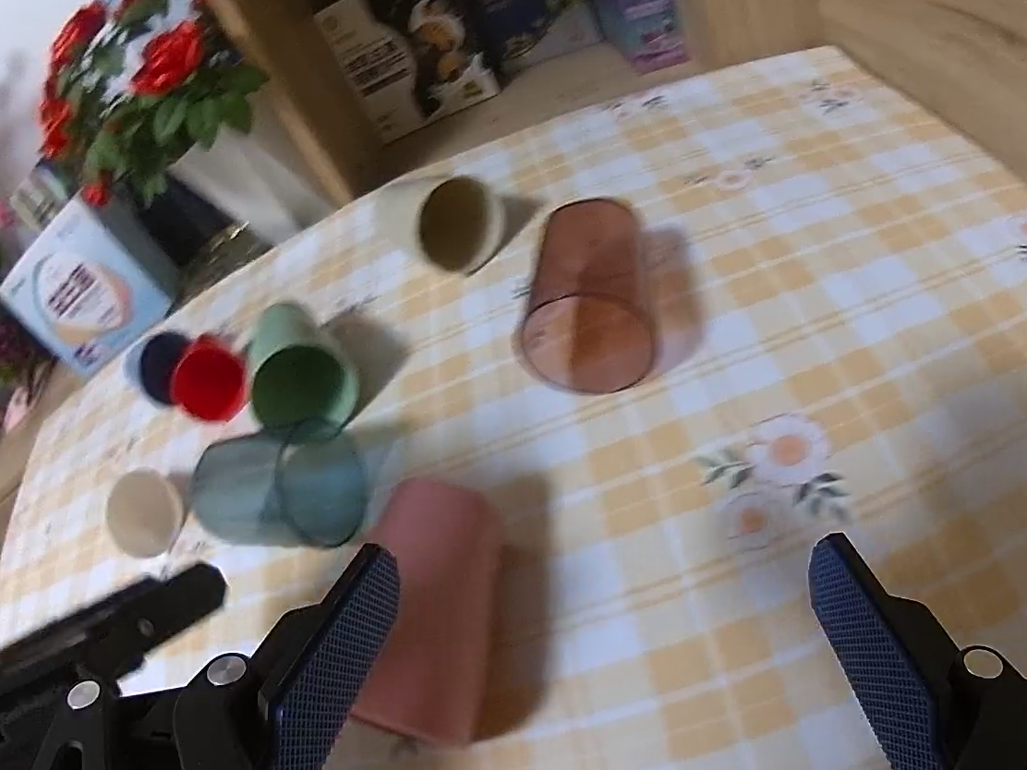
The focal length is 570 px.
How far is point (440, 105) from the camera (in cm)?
66.8
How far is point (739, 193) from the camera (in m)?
0.372
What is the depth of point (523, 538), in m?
0.263
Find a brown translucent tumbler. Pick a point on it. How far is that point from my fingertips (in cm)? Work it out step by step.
Where the fingertips would meet: pixel (604, 559), depth ≈ 12.9 cm
Brown translucent tumbler: pixel (585, 336), depth ≈ 30.3 cm
Ahead = object depth - fingertip depth = 30.3 - 12.9 = 17.4 cm
Right of the fingertips ≈ -0.8 cm
Down from the fingertips ≈ -7.1 cm
Straight-line distance = √(ahead² + right² + down²) = √(17.4² + (-0.8)² + (-7.1)²) = 18.8 cm
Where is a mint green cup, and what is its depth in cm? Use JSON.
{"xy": [303, 378], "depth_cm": 36.1}
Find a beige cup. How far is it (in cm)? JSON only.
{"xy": [447, 223], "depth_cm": 40.6}
